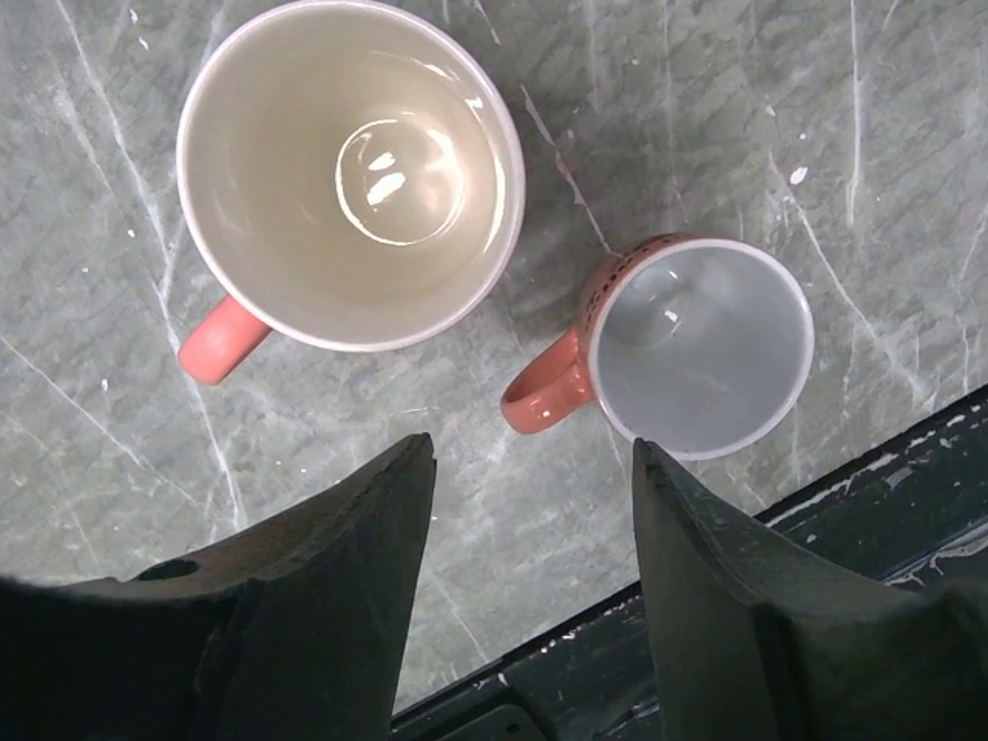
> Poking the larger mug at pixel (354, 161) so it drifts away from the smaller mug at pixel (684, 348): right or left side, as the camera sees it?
right
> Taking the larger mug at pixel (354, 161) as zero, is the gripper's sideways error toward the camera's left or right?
right
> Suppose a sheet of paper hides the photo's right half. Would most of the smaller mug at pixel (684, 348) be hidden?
yes
